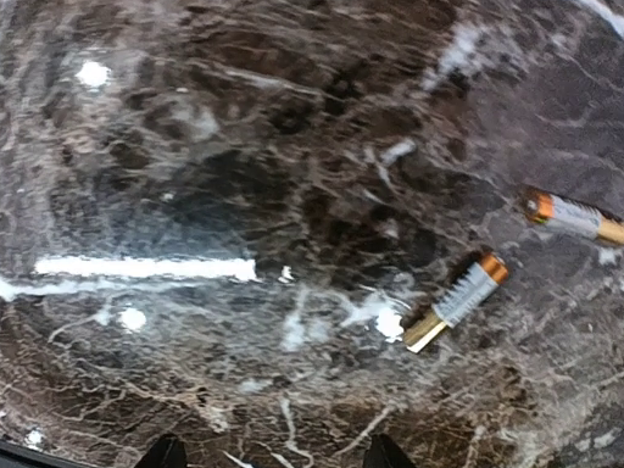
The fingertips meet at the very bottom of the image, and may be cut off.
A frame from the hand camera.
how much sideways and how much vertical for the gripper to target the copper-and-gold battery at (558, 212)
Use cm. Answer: right 9.0, then up 4.8
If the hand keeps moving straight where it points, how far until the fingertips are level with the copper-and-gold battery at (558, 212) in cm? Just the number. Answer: 4.4
